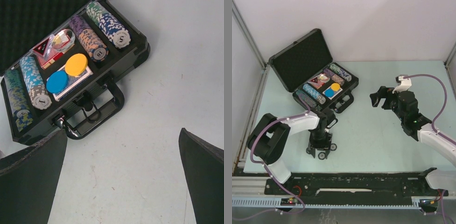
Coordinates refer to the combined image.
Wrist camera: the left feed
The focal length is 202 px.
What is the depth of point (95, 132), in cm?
39.8
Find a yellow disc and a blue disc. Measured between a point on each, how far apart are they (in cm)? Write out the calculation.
Yellow disc: at (76, 64), depth ≈ 40.1 cm
Blue disc: at (56, 82), depth ≈ 40.3 cm
Difference across the image ≈ 5.2 cm
Depth difference = 40.3 - 40.1 = 0.2 cm
Distance = √(difference across the image² + depth difference²) = √(5.2² + 0.2²) = 5.2 cm
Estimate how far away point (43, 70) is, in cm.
45.3
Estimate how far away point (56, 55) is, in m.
0.446
